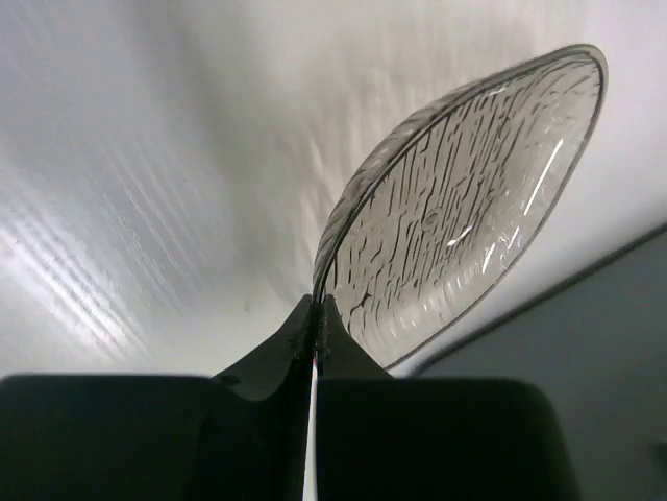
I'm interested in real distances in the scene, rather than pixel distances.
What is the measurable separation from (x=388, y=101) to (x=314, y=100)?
30mm

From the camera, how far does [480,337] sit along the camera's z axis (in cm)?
30.1

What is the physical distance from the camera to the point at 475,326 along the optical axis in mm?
297

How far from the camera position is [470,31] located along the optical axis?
14.7 centimetres

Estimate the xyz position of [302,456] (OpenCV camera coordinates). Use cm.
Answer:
(-0.4, 2.9, 5.8)

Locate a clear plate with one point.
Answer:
(469, 209)

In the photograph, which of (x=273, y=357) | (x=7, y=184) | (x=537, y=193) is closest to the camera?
(x=273, y=357)

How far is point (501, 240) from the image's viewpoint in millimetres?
214

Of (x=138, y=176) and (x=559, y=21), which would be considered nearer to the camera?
(x=138, y=176)

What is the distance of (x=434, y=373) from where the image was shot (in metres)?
0.292

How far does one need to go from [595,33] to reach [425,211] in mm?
110

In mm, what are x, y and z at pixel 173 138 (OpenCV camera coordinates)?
(-49, -35, 125)

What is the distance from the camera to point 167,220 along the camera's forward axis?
141 millimetres

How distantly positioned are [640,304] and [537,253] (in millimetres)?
83

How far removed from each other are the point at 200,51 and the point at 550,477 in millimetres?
123

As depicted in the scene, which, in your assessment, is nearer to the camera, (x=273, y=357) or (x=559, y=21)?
(x=273, y=357)

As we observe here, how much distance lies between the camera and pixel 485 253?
21.3 centimetres

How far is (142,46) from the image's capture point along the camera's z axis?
0.106 meters
